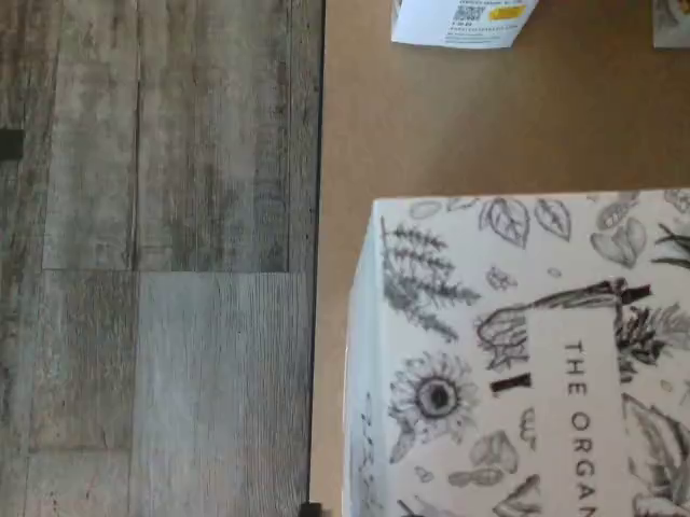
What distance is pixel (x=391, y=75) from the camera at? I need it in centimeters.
31.0 cm
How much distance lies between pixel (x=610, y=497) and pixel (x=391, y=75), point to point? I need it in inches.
9.6 in
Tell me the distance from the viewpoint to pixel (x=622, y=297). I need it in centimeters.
11.1 cm
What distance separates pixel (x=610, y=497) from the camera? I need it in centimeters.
10.5 cm
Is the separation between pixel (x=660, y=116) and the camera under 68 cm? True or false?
true
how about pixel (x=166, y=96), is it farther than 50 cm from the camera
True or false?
false
